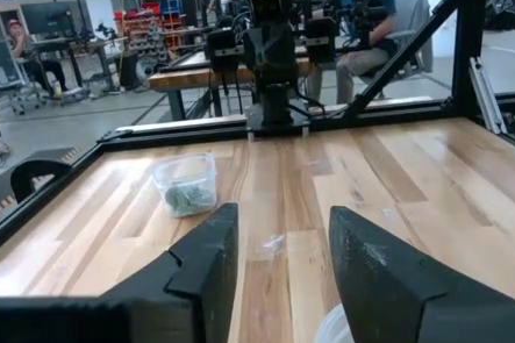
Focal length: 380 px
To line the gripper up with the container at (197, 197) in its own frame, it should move 8.7 cm to the left and 15.6 cm down.
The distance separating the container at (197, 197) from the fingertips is 39.2 cm.
